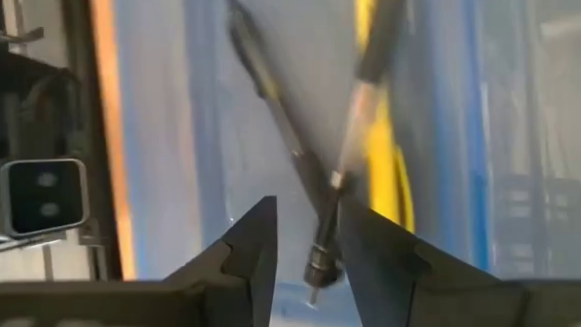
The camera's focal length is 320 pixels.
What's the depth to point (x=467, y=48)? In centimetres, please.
12.2 cm
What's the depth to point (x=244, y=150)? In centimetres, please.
16.8 cm
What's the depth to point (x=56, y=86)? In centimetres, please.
21.2 cm
